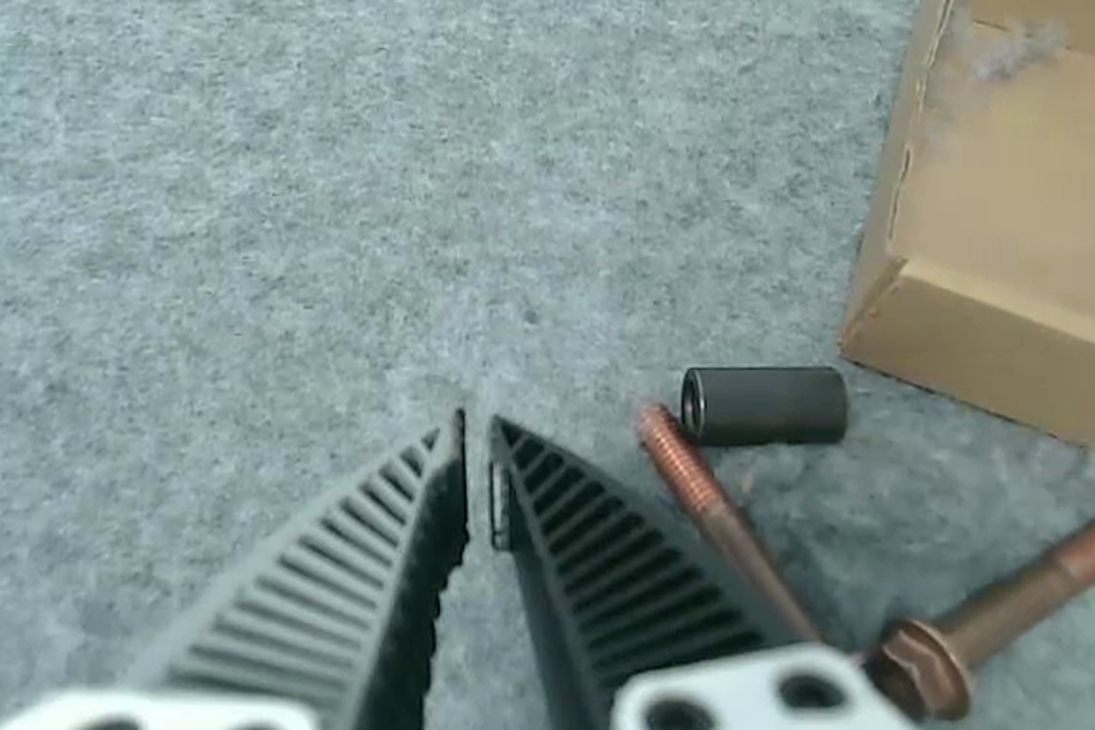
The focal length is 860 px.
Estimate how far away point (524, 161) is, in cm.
24.0
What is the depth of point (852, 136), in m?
0.25
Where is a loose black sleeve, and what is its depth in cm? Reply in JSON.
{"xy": [766, 403], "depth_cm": 18.7}
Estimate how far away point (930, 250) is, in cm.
22.8
